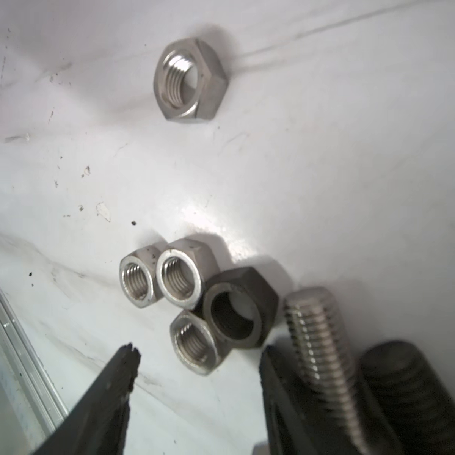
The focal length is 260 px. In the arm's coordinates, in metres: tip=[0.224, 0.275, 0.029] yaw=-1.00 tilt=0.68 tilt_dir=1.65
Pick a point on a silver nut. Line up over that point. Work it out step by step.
Silver nut: pixel (190, 109)
Where the gripper would land: (205, 347)
Error right in the image ≈ -0.003 m
Error up in the image ≈ 0.084 m
Image right, in the arm's axes = (cos(yaw), sin(yaw)) = (cos(-1.00), sin(-1.00)) = (0.540, -0.841)
Image up, in the arm's axes = (-sin(yaw), cos(yaw)) = (0.841, 0.540)
Move = error right × image right + error up × image up = -0.003 × (0.540, -0.841) + 0.084 × (0.841, 0.540) = (0.069, 0.048) m
Goal = tip + move = (0.224, 0.275) + (0.069, 0.048) = (0.293, 0.323) m
Length of the move = √(0.069² + 0.048²) = 0.084 m
Lined up before the move (within 0.02 m)? 0.084 ≥ 0.02, so no
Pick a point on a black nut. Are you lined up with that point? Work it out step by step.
Black nut: pixel (254, 308)
Where the gripper would land: (205, 347)
Error right in the image ≈ 0.020 m
Error up in the image ≈ 0.023 m
Image right, in the arm's axes = (cos(yaw), sin(yaw)) = (cos(-1.00), sin(-1.00)) = (0.540, -0.841)
Image up, in the arm's axes = (-sin(yaw), cos(yaw)) = (0.841, 0.540)
Move = error right × image right + error up × image up = 0.020 × (0.540, -0.841) + 0.023 × (0.841, 0.540) = (0.030, -0.004) m
Goal = tip + move = (0.224, 0.275) + (0.030, -0.004) = (0.254, 0.271) m
Length of the move = √(0.030² + (-0.004)²) = 0.030 m
Lined up (within 0.02 m)? 0.030 ≥ 0.02, so no
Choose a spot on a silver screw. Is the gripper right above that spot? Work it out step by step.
Silver screw: pixel (327, 364)
Where the gripper would land: (205, 347)
Error right in the image ≈ 0.042 m
Error up in the image ≈ 0.014 m (measured parallel to the ground, though from here the point appears below the landing spot)
Image right, in the arm's axes = (cos(yaw), sin(yaw)) = (cos(-1.00), sin(-1.00)) = (0.540, -0.841)
Image up, in the arm's axes = (-sin(yaw), cos(yaw)) = (0.841, 0.540)
Move = error right × image right + error up × image up = 0.042 × (0.540, -0.841) + 0.014 × (0.841, 0.540) = (0.034, -0.028) m
Goal = tip + move = (0.224, 0.275) + (0.034, -0.028) = (0.258, 0.247) m
Length of the move = √(0.034² + (-0.028)²) = 0.044 m
Lined up (within 0.02 m)? 0.044 ≥ 0.02, so no
